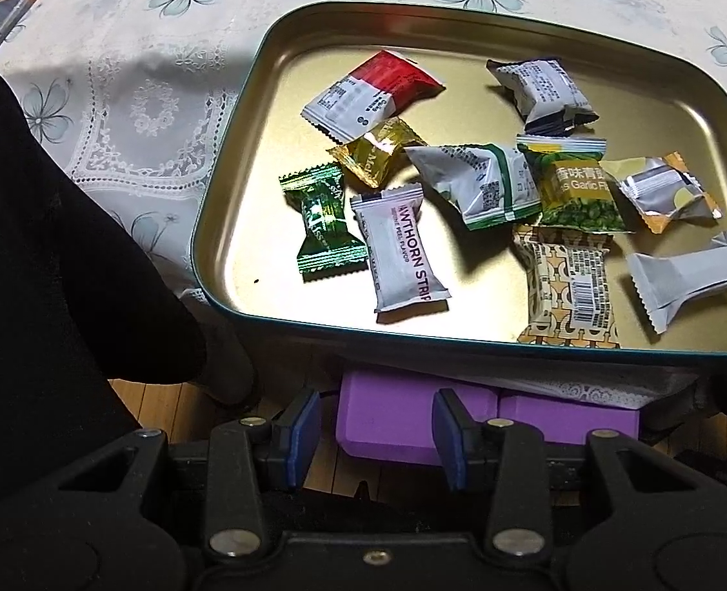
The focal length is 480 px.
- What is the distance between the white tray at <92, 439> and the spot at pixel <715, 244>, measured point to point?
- not found
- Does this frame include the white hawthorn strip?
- yes
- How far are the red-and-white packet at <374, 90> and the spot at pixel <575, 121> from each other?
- 12.2 cm
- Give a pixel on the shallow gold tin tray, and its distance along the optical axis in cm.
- <258, 249>, 24.3 cm
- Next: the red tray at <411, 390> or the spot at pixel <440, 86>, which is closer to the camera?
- not in the image
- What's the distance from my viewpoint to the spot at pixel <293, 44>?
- 28.2 cm
